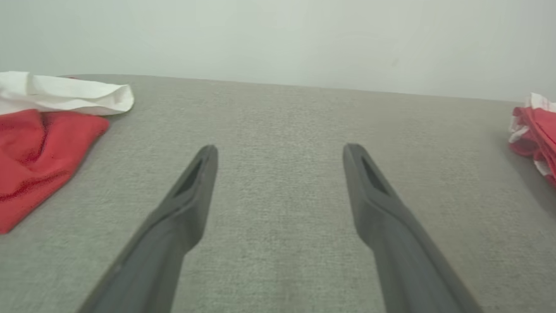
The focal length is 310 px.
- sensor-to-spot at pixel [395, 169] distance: 0.268 m.
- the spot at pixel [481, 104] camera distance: 0.418 m.
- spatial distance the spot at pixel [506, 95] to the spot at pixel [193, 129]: 0.649 m.
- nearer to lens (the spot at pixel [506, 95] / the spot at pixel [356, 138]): The spot at pixel [356, 138].
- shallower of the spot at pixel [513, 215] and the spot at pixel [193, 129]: The spot at pixel [513, 215].
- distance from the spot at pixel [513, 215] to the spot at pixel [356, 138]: 0.141 m.
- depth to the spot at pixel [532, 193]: 0.257 m.
